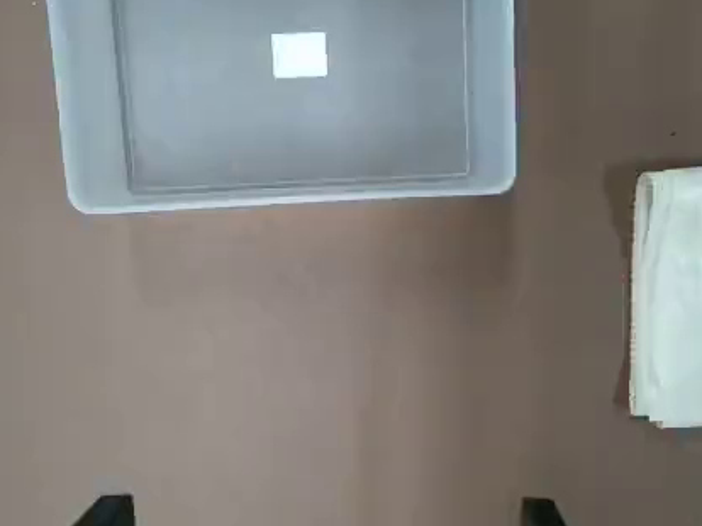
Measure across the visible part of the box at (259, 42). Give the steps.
True span ≈ 32.7 cm
Endpoints: (52, 46), (513, 39)
Span in pixels = √((513 − 52)² + (46 − 39)²) = 461 px
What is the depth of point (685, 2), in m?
0.556
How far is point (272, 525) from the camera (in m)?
0.614
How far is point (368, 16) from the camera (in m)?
0.553
